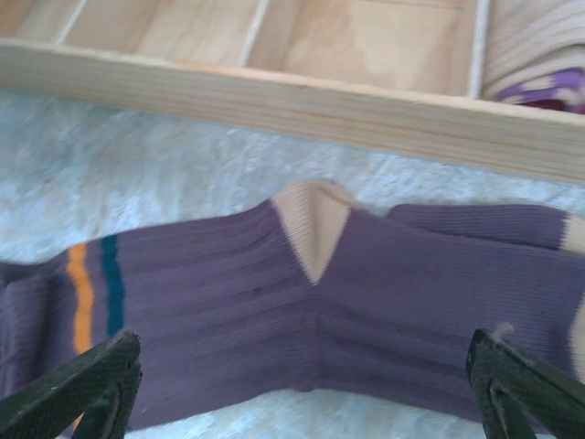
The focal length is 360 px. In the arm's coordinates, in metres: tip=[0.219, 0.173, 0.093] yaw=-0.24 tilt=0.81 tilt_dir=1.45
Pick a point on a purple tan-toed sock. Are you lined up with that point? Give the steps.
Purple tan-toed sock: at (305, 292)
Where the gripper would land, going straight down: (323, 350)
Offset right in the image ~ -0.007 m
Offset up in the image ~ 0.026 m
Image right, in the arm's axes = (cos(yaw), sin(yaw)) = (cos(-0.24), sin(-0.24)) = (0.971, -0.238)
Image up, in the arm's axes = (-sin(yaw), cos(yaw)) = (0.238, 0.971)
Move = offset right * image right + offset up * image up = -0.007 * (0.971, -0.238) + 0.026 * (0.238, 0.971) = (-0.001, 0.027) m
Goal = tip + move = (0.219, 0.173) + (-0.001, 0.027) = (0.218, 0.200) m
Distance to move = sqrt((-0.001)**2 + 0.027**2) = 0.027 m
Lined up (within 0.02 m)? 0.027 >= 0.02, so no
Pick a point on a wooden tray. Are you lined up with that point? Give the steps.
Wooden tray: at (380, 75)
Where the gripper would land, going straight down: (323, 350)
Offset right in the image ~ 0.039 m
Offset up in the image ~ 0.159 m
Image right, in the arm's axes = (cos(yaw), sin(yaw)) = (cos(-0.24), sin(-0.24)) = (0.971, -0.238)
Image up, in the arm's axes = (-sin(yaw), cos(yaw)) = (0.238, 0.971)
Move = offset right * image right + offset up * image up = 0.039 * (0.971, -0.238) + 0.159 * (0.238, 0.971) = (0.076, 0.145) m
Goal = tip + move = (0.219, 0.173) + (0.076, 0.145) = (0.295, 0.318) m
Distance to move = sqrt(0.076**2 + 0.145**2) = 0.164 m
Lined up (within 0.02 m)? 0.164 >= 0.02, so no
